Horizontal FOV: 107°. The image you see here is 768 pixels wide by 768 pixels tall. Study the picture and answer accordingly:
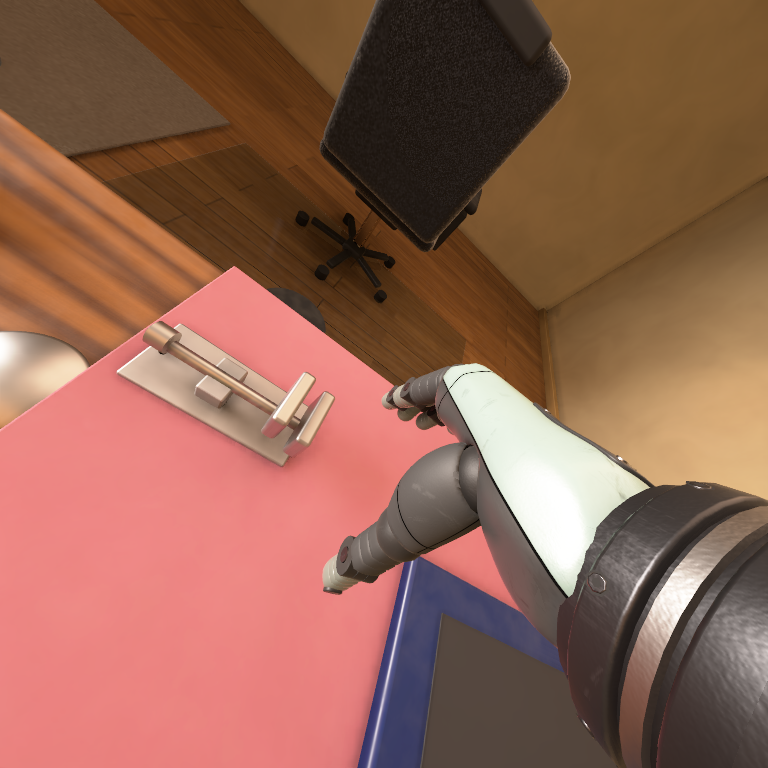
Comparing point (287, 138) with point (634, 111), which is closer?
point (287, 138)

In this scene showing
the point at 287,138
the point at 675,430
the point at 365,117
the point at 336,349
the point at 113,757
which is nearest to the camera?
the point at 113,757

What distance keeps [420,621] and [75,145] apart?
1.93 metres

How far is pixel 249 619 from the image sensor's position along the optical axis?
0.28m

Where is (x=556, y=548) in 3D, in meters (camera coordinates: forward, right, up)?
(0.061, 0.037, -0.036)

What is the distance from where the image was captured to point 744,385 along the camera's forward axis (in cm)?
164.0

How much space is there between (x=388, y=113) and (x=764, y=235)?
9.579ft

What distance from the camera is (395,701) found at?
0.30 meters

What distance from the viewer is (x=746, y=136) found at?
2.19 metres

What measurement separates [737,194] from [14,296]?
4274mm

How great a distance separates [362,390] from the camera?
475 millimetres

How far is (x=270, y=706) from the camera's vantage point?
10.22 inches

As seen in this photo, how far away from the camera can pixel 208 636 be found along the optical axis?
0.26 m

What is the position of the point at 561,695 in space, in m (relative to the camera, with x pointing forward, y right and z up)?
(0.421, 0.263, -0.461)

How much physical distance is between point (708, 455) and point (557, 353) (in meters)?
1.59

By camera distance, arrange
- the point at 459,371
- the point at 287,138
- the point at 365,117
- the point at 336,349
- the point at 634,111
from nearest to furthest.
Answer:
the point at 459,371, the point at 336,349, the point at 365,117, the point at 287,138, the point at 634,111

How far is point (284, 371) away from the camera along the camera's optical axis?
407 millimetres

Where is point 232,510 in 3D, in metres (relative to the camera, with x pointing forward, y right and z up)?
(0.304, -0.162, -0.135)

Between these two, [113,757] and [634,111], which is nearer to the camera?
[113,757]

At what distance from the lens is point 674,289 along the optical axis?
236.1 centimetres

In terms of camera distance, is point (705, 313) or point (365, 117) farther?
point (705, 313)

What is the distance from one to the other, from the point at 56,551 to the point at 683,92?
391.7 centimetres

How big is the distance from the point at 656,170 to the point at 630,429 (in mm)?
2307
